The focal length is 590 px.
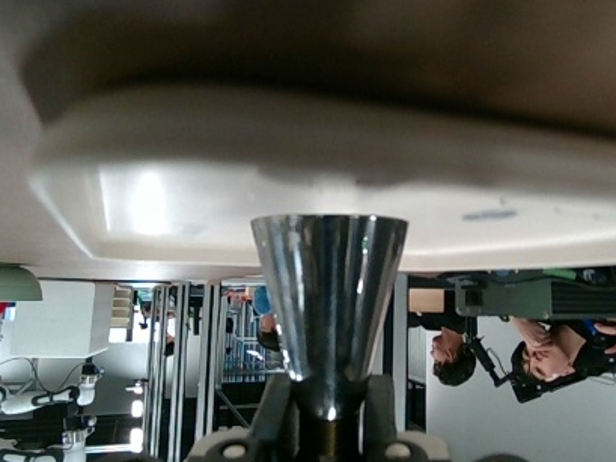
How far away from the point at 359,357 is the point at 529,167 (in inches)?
2.55

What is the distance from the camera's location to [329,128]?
0.086m

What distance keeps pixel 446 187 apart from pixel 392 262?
4.0cm

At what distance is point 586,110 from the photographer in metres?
0.095

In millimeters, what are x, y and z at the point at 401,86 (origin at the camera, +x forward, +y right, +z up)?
(89, 15, 22)

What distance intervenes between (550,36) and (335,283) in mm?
78

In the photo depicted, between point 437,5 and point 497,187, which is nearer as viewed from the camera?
point 437,5

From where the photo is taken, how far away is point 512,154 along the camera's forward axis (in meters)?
0.097

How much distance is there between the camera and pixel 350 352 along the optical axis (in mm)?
139

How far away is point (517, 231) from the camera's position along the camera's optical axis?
0.245m

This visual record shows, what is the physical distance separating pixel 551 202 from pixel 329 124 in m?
0.062

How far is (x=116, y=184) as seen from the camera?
0.338 ft

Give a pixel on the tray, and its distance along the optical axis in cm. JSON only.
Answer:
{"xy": [601, 196], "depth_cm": 11.4}

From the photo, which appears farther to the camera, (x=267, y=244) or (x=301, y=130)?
(x=267, y=244)

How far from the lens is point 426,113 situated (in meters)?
0.095

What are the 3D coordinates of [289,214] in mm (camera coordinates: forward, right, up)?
(136, -4, 4)

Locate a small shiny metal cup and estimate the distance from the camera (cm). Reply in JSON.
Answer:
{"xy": [330, 285], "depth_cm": 13.5}

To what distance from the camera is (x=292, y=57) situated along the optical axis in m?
0.081

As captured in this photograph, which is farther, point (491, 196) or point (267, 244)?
point (267, 244)
